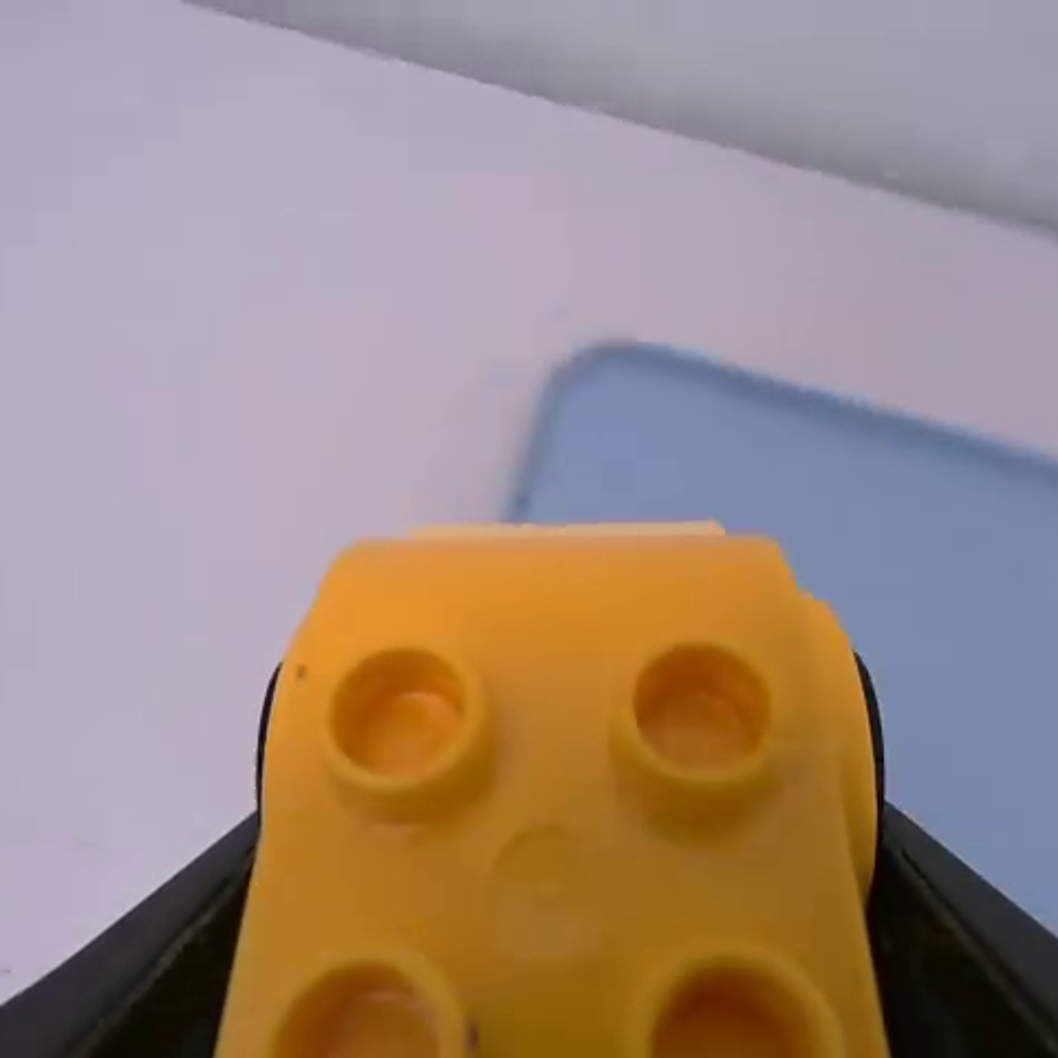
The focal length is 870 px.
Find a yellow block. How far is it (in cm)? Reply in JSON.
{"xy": [569, 781], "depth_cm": 6.5}
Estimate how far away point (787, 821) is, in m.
0.07
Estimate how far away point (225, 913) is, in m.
0.07
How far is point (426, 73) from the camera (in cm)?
39.0
